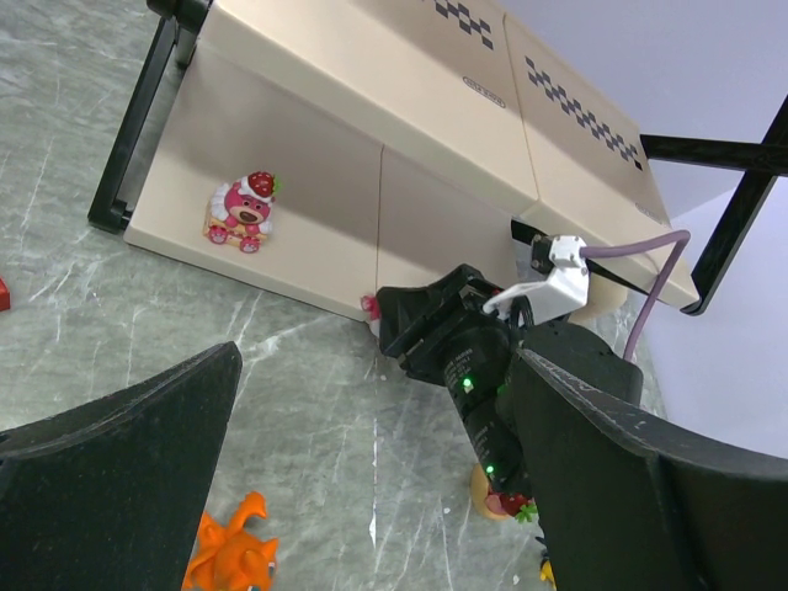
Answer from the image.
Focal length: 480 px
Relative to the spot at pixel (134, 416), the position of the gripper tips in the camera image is higher.
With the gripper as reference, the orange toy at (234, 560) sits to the left.
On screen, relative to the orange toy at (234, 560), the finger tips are higher.
